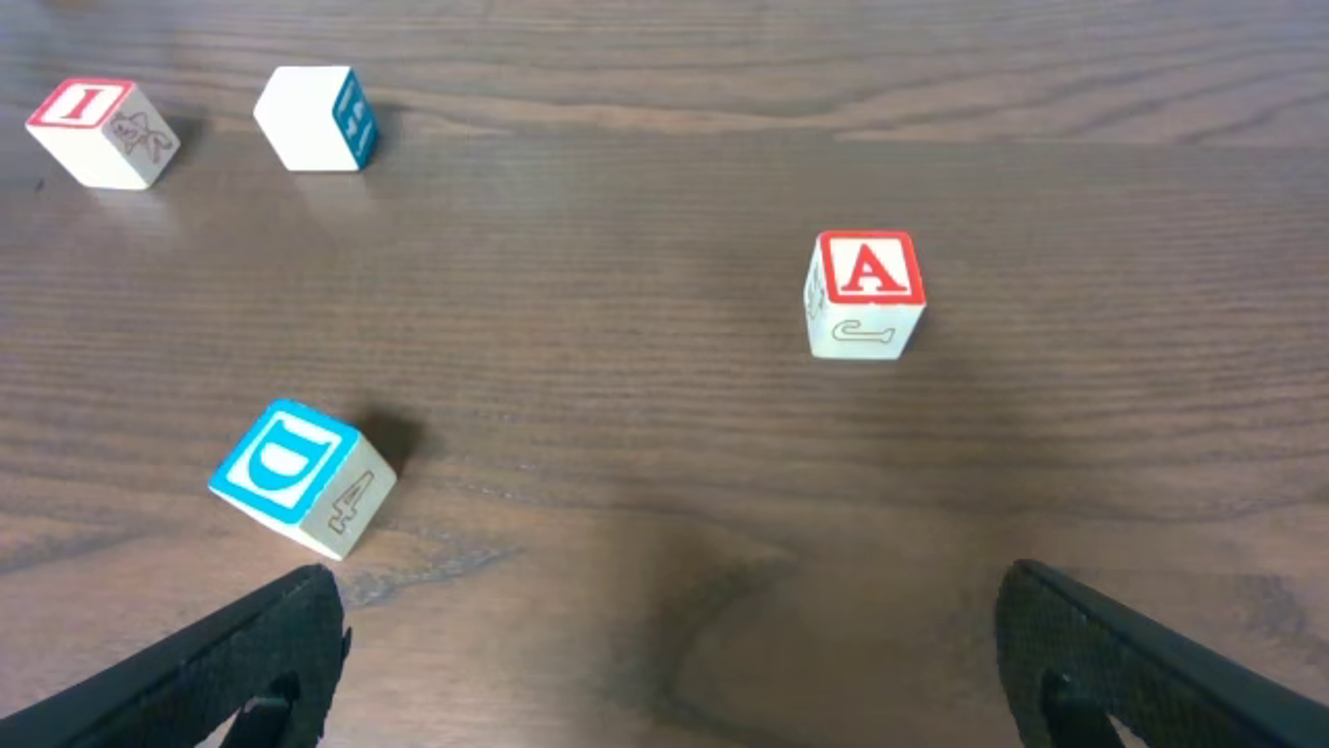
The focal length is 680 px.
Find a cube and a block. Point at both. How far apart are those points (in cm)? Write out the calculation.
Cube: at (864, 300), depth: about 20.2 cm
Block: at (306, 478), depth: about 17.4 cm
Difference in the image plane: about 16.1 cm
Depth difference = 20.2 - 17.4 = 2.8 cm
Total distance = sqrt(difference in the image plane^2 + depth difference^2) = sqrt(16.1^2 + 2.8^2) = 16.3 cm
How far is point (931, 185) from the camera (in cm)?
26.7
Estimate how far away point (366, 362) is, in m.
0.23
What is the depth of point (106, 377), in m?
0.23
